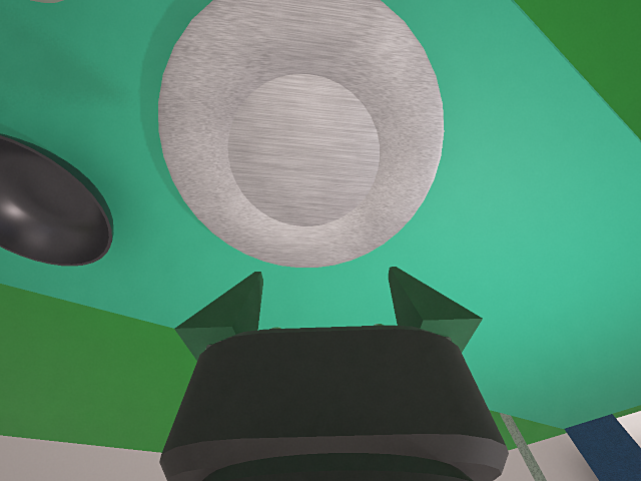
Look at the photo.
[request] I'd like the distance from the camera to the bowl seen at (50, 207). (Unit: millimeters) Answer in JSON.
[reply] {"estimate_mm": 277}
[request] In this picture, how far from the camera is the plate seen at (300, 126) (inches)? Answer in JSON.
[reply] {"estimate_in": 9.1}
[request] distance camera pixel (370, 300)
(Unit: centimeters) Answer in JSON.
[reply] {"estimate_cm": 39.0}
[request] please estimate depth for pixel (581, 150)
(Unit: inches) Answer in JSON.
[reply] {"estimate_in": 10.0}
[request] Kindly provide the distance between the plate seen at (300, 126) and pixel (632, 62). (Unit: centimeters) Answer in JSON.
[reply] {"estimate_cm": 124.0}
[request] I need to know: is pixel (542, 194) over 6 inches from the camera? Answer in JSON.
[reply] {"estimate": true}
